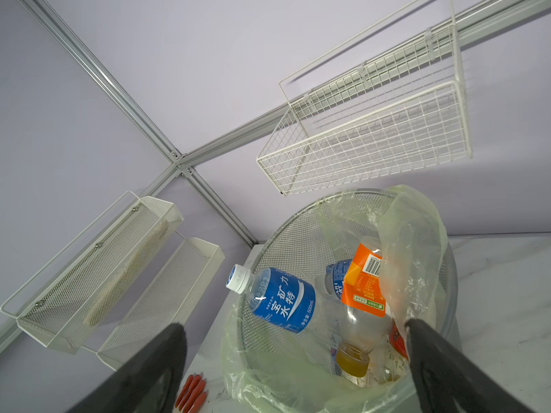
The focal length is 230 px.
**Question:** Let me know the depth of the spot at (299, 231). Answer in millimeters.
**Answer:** The spot at (299, 231) sits about 395 mm away.

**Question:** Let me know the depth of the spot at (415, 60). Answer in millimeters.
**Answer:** The spot at (415, 60) sits about 307 mm away.

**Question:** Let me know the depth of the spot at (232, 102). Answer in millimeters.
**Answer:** The spot at (232, 102) sits about 522 mm away.

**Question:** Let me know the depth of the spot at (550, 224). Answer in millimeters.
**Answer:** The spot at (550, 224) sits about 394 mm away.

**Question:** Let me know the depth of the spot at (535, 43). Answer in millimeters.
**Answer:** The spot at (535, 43) sits about 256 mm away.

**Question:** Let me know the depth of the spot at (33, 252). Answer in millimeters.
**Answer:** The spot at (33, 252) sits about 553 mm away.

